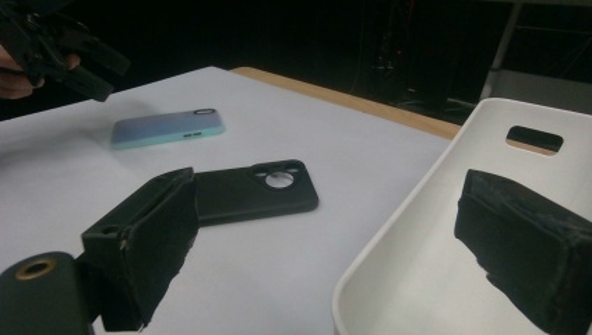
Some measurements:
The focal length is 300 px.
Looking at this photo, what's the depth of the spot at column 542, row 191? Report lengths in cm. Number only.
Answer: 27.7
Find which of the spot at column 194, row 88 and the spot at column 98, row 289 lies farther from the camera.
Answer: spot at column 194, row 88
Estimate the camera's range to the spot at column 173, row 203. Report lengths in cm. Number only.
Answer: 7.9
Is the spot at column 129, row 38 nearer the camera than the spot at column 489, row 53 is? (yes/no)
Answer: yes
Tell me the distance from the camera to the spot at column 384, row 260. Report lengths in cm. Number only.
Answer: 15.7
Can you estimate how far the spot at column 542, row 191 is from the spot at column 194, row 88? Report lengths in cm. Number only.
Answer: 53.8
